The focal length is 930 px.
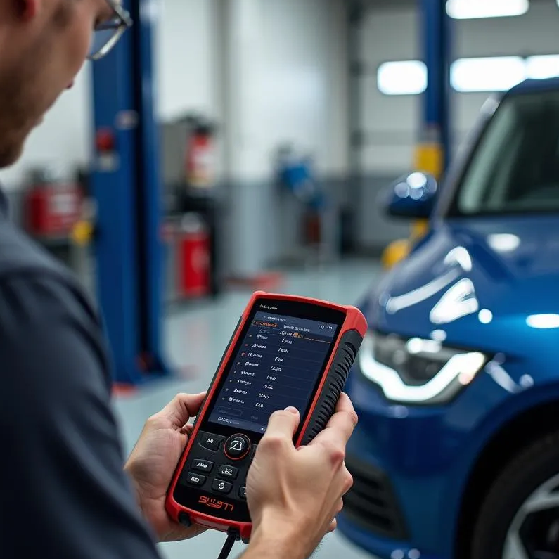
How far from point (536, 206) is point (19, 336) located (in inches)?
96.4

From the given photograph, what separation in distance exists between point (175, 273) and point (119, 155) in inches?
125

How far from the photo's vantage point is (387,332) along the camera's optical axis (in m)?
2.30

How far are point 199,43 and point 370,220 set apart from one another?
4.14 meters

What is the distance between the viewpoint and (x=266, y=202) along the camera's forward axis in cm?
1114

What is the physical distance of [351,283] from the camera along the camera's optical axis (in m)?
9.65

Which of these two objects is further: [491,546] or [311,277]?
[311,277]

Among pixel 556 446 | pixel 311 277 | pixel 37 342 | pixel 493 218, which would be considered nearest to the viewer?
pixel 37 342

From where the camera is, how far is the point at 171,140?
861 centimetres

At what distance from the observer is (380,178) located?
507 inches

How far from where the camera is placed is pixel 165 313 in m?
7.97

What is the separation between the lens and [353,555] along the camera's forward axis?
2.98m

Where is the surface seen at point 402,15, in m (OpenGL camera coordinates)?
(1.66, 3.56, -12.64)

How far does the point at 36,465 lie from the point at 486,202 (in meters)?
2.52

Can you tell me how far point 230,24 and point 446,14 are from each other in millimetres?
4579

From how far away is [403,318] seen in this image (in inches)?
90.1

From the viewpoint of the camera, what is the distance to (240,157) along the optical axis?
10.4 m

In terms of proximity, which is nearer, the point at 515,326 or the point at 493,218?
the point at 515,326

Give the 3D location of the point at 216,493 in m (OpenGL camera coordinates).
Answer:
(-0.07, -0.23, -1.00)

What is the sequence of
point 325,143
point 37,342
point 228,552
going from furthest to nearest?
point 325,143 → point 228,552 → point 37,342

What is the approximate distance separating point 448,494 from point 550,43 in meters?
10.8

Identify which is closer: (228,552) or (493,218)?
(228,552)

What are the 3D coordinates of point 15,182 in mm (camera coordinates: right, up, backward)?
(-2014, 741, -7108)
